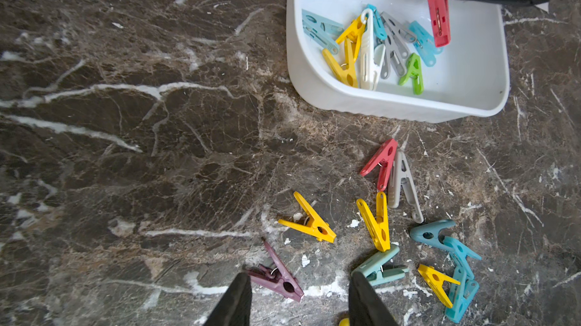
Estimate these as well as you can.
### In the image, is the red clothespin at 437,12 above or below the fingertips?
above

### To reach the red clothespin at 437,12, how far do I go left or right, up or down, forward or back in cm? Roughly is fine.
14 right, 12 up, 19 forward

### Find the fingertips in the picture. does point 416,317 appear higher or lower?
lower

